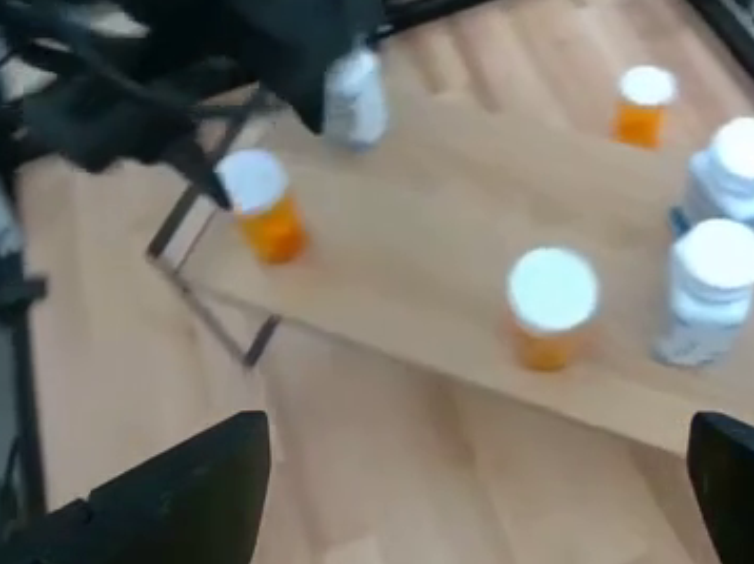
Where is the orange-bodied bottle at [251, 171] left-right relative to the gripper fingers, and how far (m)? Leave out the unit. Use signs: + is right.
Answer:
-0.112
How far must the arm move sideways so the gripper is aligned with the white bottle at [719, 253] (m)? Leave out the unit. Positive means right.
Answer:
0.132
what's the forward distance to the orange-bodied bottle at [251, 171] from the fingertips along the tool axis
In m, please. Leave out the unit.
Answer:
0.310
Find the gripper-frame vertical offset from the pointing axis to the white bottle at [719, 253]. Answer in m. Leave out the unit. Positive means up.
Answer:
-0.030
